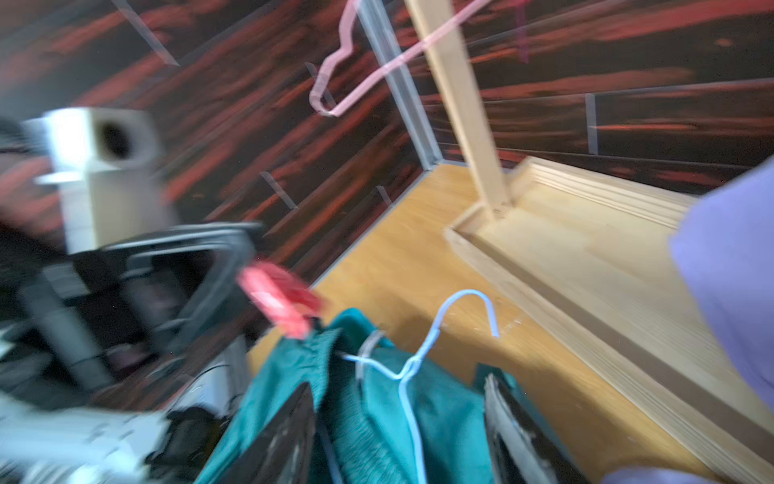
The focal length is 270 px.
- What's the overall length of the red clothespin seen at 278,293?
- It measures roughly 45 millimetres.
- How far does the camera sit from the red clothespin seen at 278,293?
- Approximately 136 millimetres.
